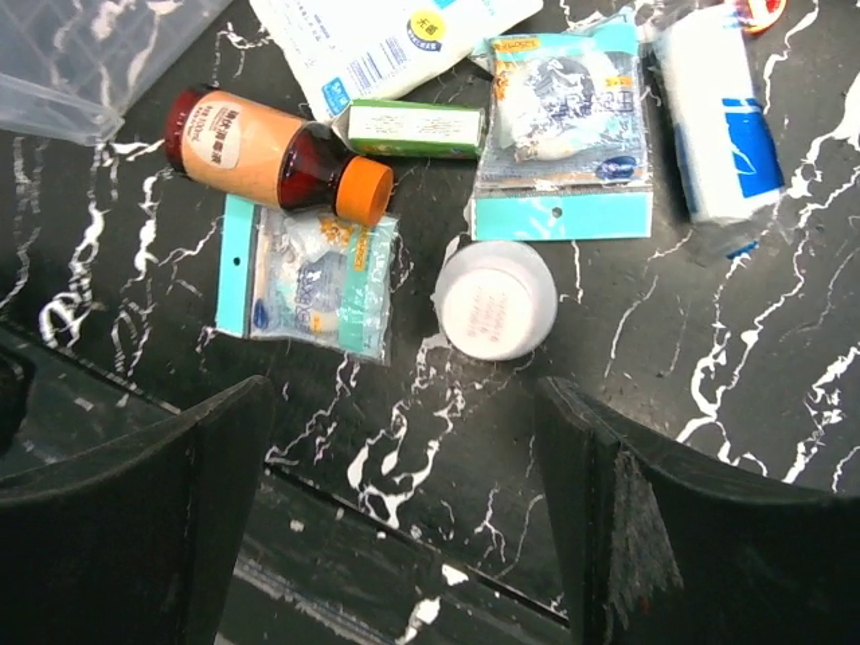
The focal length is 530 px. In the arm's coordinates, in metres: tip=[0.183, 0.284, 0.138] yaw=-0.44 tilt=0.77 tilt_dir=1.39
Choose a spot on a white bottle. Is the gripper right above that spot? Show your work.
White bottle: at (497, 296)
Going straight down, the gripper lands at: (465, 327)
Offset right in the image ≈ 0.024 m
Offset up in the image ≈ 0.024 m
Image right, in the arm's axes = (cos(yaw), sin(yaw)) = (cos(-0.44), sin(-0.44)) = (0.905, -0.426)
Image up, in the arm's axes = (-sin(yaw), cos(yaw)) = (0.426, 0.905)
Move = offset right × image right + offset up × image up = 0.024 × (0.905, -0.426) + 0.024 × (0.426, 0.905) = (0.032, 0.011) m
Goal = tip + move = (0.183, 0.284) + (0.032, 0.011) = (0.215, 0.295) m
Distance to move = √(0.032² + 0.011²) = 0.034 m
Lined up (within 0.02 m)? 0.034 ≥ 0.02, so no
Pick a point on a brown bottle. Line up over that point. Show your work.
Brown bottle: at (278, 160)
Going straight down, the gripper lands at: (465, 327)
Offset right in the image ≈ -0.074 m
Offset up in the image ≈ 0.076 m
Image right, in the arm's axes = (cos(yaw), sin(yaw)) = (cos(-0.44), sin(-0.44)) = (0.905, -0.426)
Image up, in the arm's axes = (-sin(yaw), cos(yaw)) = (0.426, 0.905)
Move = offset right × image right + offset up × image up = -0.074 × (0.905, -0.426) + 0.076 × (0.426, 0.905) = (-0.035, 0.100) m
Goal = tip + move = (0.183, 0.284) + (-0.035, 0.100) = (0.148, 0.384) m
Distance to move = √((-0.035)² + 0.100²) = 0.106 m
Lined up to begin with (within 0.02 m)? 0.106 ≥ 0.02, so no
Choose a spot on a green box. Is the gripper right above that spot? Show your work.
Green box: at (395, 128)
Going straight down, the gripper lands at: (465, 327)
Offset right in the image ≈ -0.027 m
Offset up in the image ≈ 0.089 m
Image right, in the arm's axes = (cos(yaw), sin(yaw)) = (cos(-0.44), sin(-0.44)) = (0.905, -0.426)
Image up, in the arm's axes = (-sin(yaw), cos(yaw)) = (0.426, 0.905)
Move = offset right × image right + offset up × image up = -0.027 × (0.905, -0.426) + 0.089 × (0.426, 0.905) = (0.013, 0.092) m
Goal = tip + move = (0.183, 0.284) + (0.013, 0.092) = (0.196, 0.376) m
Distance to move = √(0.013² + 0.092²) = 0.093 m
Lined up (within 0.02 m)? 0.093 ≥ 0.02, so no
